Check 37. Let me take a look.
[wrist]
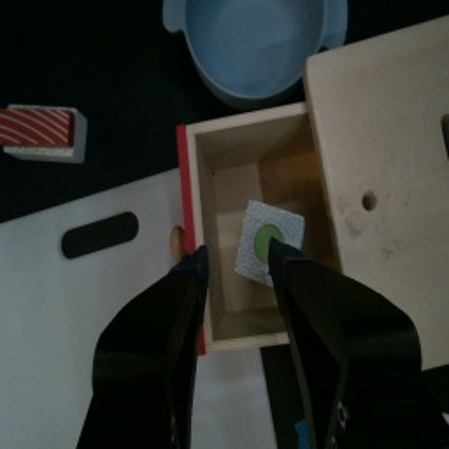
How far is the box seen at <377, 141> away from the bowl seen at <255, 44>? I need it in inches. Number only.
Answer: 6.7
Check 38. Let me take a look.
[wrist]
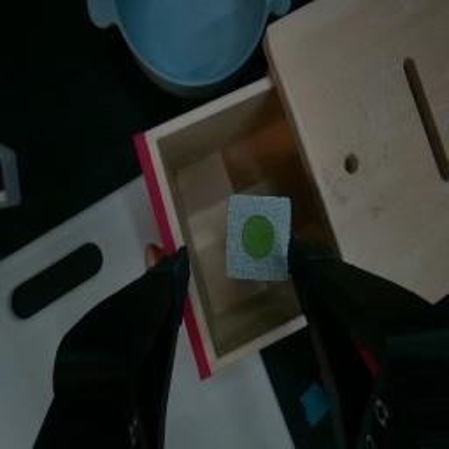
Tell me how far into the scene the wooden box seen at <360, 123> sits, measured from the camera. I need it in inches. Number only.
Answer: 6.3
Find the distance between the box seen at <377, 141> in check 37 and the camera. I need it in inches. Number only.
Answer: 6.4
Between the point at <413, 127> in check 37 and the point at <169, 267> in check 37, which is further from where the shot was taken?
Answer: point at <169, 267> in check 37
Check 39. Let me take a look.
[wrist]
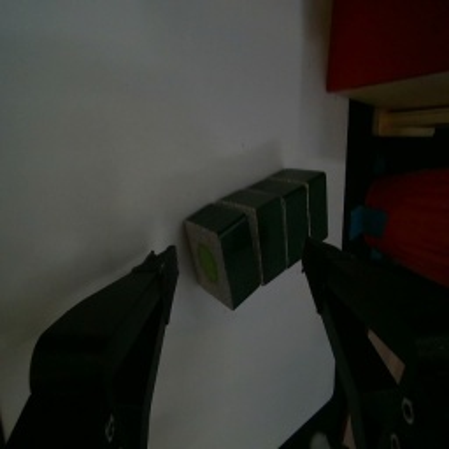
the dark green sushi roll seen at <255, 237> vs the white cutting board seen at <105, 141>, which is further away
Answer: dark green sushi roll
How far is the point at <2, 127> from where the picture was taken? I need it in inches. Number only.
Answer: 4.5
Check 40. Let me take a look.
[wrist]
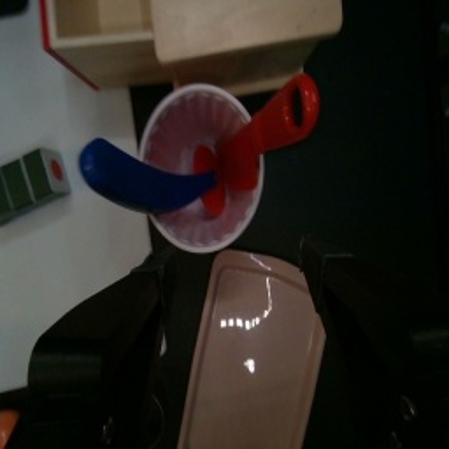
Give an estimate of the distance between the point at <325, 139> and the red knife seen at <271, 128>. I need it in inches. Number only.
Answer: 7.5
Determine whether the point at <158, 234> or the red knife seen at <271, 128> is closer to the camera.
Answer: red knife seen at <271, 128>
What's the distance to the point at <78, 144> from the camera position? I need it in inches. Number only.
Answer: 12.3
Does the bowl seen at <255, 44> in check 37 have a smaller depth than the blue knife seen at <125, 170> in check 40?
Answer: no
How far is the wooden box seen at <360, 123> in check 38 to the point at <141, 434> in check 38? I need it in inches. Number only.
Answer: 6.3
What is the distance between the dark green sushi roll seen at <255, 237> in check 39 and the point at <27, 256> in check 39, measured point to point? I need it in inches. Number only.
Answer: 4.5
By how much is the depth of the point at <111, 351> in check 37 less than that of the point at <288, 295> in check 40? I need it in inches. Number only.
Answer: 10.4
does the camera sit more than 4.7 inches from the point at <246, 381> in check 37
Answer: yes
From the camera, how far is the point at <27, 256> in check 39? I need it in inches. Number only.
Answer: 4.9
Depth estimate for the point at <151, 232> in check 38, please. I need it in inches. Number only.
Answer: 9.8
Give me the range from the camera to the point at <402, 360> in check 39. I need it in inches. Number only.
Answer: 2.9
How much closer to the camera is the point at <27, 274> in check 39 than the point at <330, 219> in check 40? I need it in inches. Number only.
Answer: 8.4
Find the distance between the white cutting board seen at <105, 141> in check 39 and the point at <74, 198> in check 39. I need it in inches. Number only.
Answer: 1.0
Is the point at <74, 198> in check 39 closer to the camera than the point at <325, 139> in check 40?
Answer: yes
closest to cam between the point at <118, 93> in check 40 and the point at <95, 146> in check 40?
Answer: point at <95, 146> in check 40
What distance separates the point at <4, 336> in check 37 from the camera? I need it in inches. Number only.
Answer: 10.9
